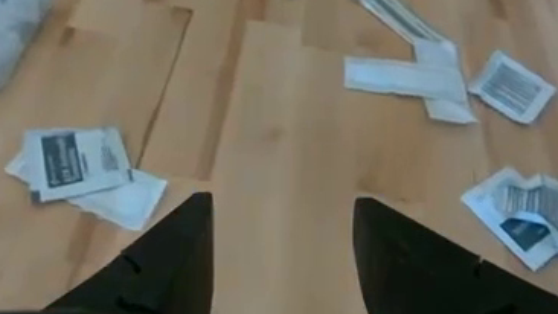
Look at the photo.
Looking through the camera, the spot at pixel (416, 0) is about 43.2 cm away.
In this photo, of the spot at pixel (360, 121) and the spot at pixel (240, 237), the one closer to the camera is the spot at pixel (240, 237).
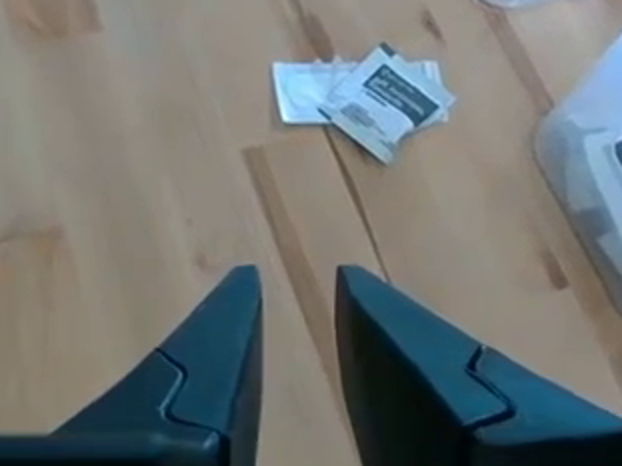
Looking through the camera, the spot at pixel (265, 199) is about 30.2 cm away.
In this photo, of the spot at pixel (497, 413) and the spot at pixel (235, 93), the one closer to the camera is the spot at pixel (497, 413).
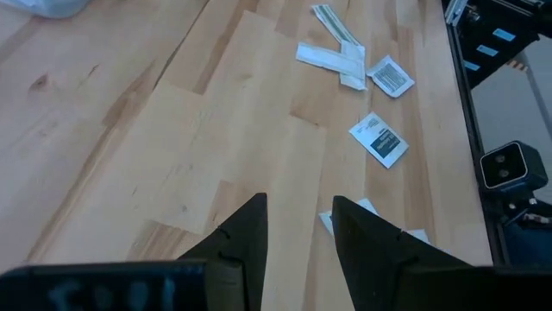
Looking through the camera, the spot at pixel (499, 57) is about 60.5 cm away.
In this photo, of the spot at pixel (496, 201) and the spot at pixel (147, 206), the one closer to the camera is the spot at pixel (147, 206).
